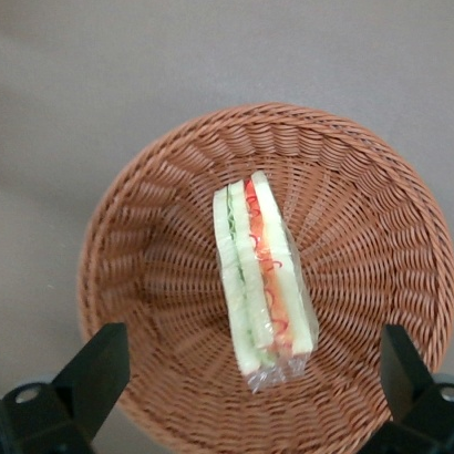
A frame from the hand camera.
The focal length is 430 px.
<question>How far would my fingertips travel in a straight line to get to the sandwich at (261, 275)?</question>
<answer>11.9 cm</answer>
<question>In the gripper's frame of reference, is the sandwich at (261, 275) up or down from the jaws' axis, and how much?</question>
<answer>down 2.1 cm</answer>
